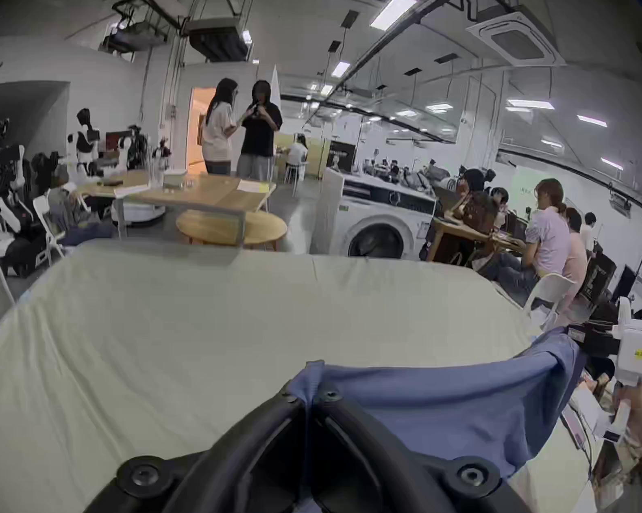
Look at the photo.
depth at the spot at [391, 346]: 513 millimeters
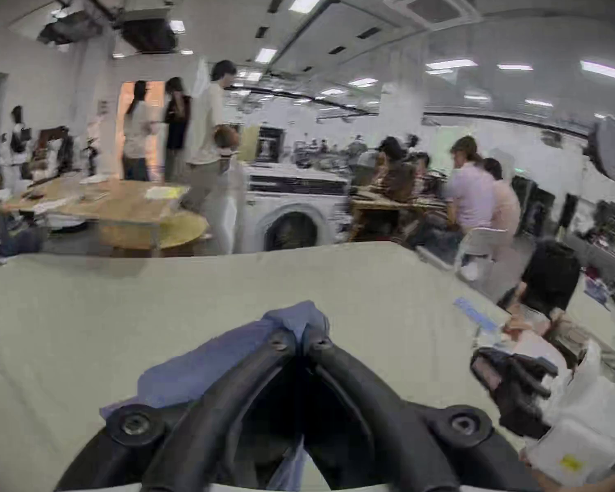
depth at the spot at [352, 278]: 756 millimeters
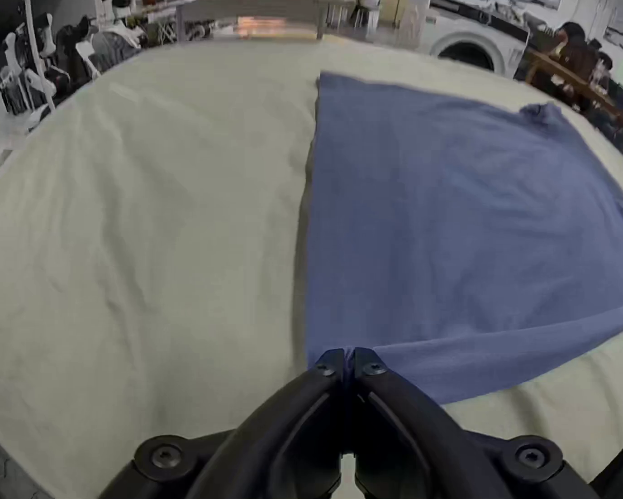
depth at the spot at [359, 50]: 578 millimeters
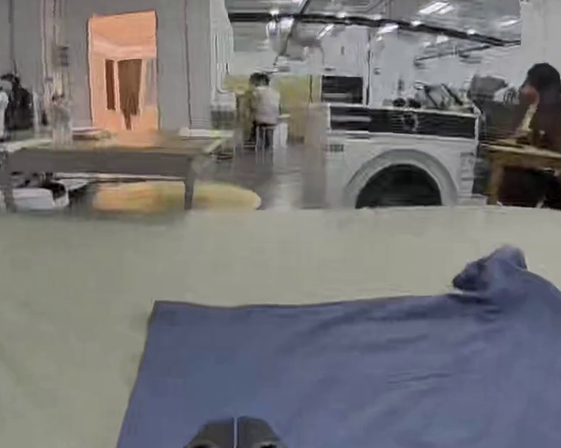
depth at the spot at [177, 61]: 5655 millimeters
